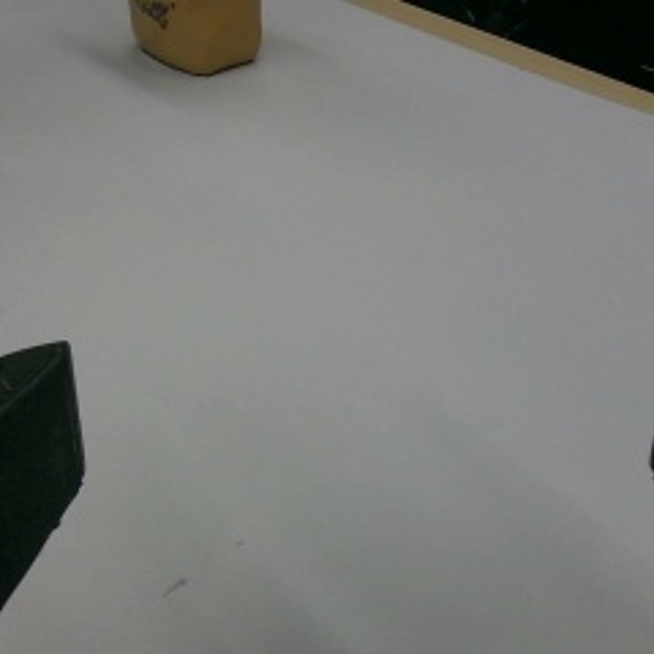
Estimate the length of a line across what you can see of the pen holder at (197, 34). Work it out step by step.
Physical size ≈ 7.6 cm
Edges: (137, 38), (260, 38)
Size in pixels = 260 - 137 = 123 px
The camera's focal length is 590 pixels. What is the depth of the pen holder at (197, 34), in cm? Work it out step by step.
Depth = focal length · physical size / size in pixels = 590 · 7.6 / 123 = 36.5 cm
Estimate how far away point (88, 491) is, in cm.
16.5
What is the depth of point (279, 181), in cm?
28.3
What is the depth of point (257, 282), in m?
0.232
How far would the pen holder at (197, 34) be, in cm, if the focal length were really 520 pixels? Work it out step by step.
Depth = focal length · physical size / size in pixels = 520 · 7.6 / 123 = 32.1 cm
